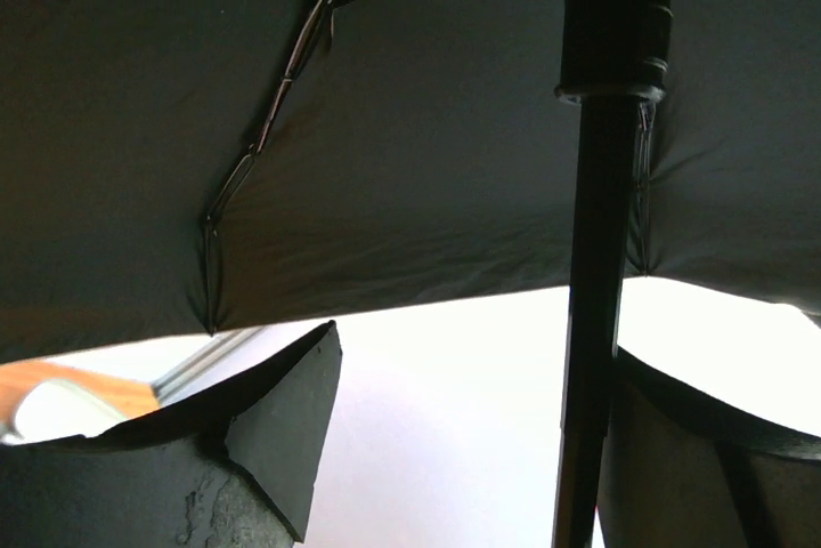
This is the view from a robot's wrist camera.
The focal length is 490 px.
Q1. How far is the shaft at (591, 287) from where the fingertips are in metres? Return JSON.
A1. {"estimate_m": 0.058}

